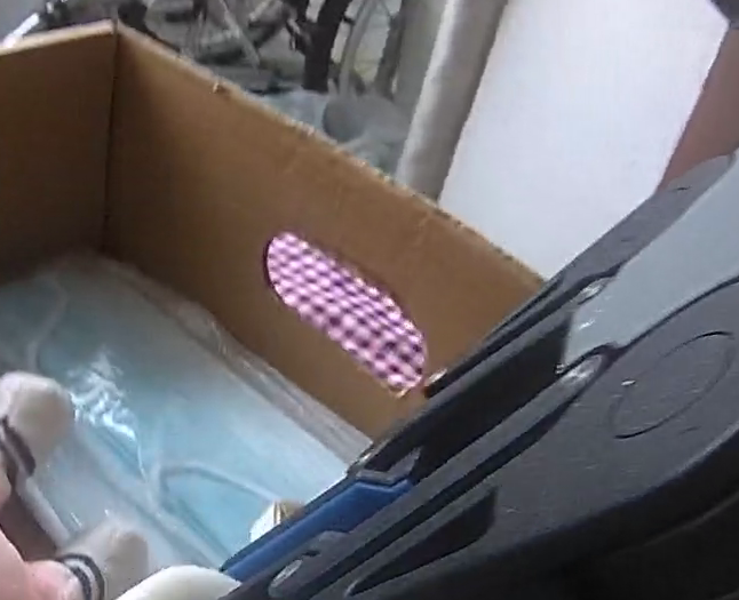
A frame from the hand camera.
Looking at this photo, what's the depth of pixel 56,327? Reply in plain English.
Pixel 56,327 appears at a camera distance of 29.6 cm.

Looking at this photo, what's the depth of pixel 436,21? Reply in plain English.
Pixel 436,21 appears at a camera distance of 108.1 cm.

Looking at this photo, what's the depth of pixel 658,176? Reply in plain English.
Pixel 658,176 appears at a camera distance of 94.0 cm.

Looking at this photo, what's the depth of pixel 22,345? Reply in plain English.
Pixel 22,345 appears at a camera distance of 28.4 cm.

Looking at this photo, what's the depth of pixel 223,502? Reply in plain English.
Pixel 223,502 appears at a camera distance of 25.3 cm.

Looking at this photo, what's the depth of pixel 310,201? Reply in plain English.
Pixel 310,201 appears at a camera distance of 29.3 cm.

